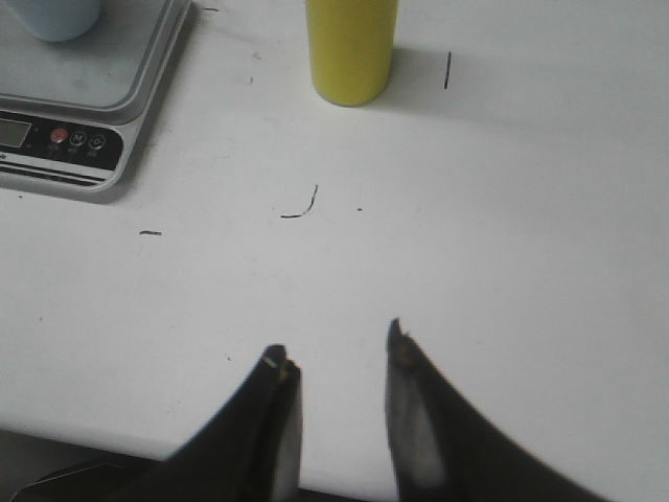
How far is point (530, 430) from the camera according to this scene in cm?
30.7

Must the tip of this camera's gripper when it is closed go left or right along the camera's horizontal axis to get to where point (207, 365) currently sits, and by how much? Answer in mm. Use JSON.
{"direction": "left", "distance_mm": 81}

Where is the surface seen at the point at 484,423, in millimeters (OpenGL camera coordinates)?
(23, -28, -79)

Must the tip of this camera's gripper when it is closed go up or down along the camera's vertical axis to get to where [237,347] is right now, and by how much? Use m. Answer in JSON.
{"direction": "down", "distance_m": 0.038}

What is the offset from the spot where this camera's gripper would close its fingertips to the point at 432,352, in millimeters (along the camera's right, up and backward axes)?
(61, -40, -210)

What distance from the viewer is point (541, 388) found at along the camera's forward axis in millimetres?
316

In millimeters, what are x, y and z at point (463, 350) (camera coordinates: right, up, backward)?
(84, -71, -327)

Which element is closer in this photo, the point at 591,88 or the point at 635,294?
the point at 635,294

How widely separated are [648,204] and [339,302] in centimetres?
23.0

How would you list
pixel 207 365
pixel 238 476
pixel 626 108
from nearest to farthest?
1. pixel 238 476
2. pixel 207 365
3. pixel 626 108

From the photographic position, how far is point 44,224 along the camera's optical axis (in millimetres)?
367

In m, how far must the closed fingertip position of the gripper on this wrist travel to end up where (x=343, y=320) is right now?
0.222

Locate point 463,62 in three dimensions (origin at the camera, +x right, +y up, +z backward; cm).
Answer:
(10.8, 14.4, -42.2)

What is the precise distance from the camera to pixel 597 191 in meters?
0.371

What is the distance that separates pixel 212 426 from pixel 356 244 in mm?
283

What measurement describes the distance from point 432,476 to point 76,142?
1.214 ft

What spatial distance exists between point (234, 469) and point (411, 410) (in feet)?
0.106

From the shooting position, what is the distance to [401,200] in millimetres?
373

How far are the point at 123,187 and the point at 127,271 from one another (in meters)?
0.066

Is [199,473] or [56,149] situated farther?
[56,149]

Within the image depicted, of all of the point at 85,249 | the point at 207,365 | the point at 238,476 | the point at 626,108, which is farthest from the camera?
the point at 626,108

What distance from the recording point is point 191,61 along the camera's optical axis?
0.424 m

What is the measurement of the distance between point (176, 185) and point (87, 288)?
93 millimetres

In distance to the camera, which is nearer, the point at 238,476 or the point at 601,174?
the point at 238,476

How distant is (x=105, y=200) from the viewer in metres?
0.374

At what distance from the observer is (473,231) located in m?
0.360

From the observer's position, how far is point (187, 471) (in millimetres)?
68
